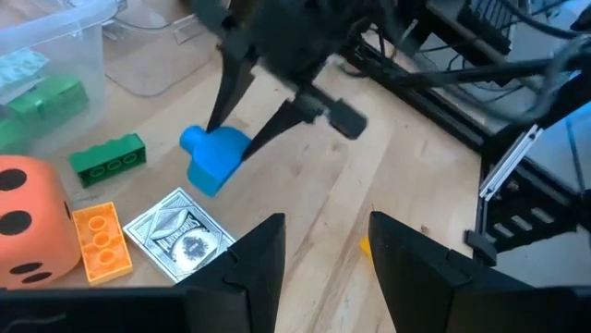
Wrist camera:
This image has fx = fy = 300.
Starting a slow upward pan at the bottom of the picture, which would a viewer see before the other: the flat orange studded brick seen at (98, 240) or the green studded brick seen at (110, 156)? the flat orange studded brick
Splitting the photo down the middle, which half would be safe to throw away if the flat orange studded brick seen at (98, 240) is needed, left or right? right
